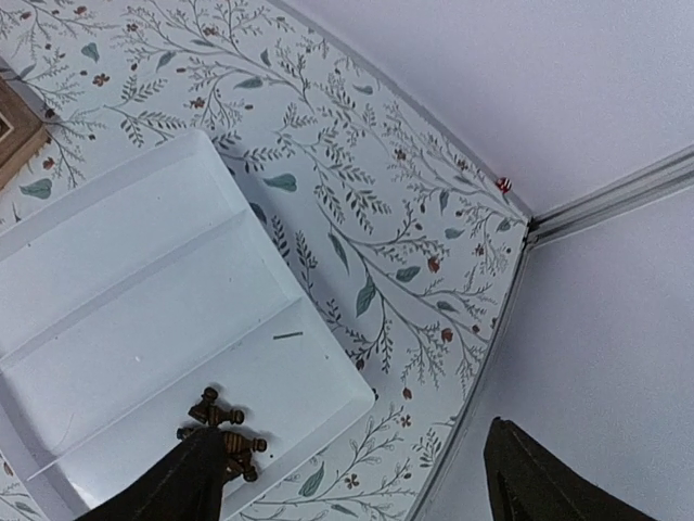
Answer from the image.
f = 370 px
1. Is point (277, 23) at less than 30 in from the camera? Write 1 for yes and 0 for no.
1
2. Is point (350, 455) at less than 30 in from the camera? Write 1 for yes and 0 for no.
1
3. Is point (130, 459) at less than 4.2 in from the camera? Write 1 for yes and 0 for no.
0
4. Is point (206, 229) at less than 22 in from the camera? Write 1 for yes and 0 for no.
1
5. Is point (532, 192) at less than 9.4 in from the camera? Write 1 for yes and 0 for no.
0
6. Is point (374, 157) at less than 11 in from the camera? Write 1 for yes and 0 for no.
0
